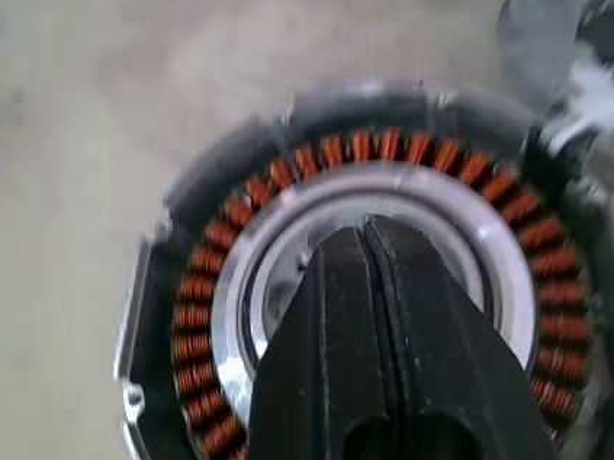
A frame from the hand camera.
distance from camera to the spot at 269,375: 6.6 centimetres.
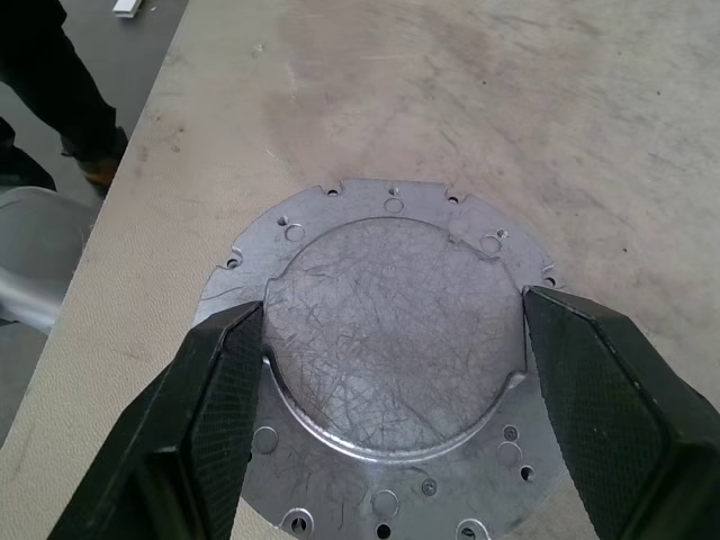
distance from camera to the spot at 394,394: 9.6 centimetres.
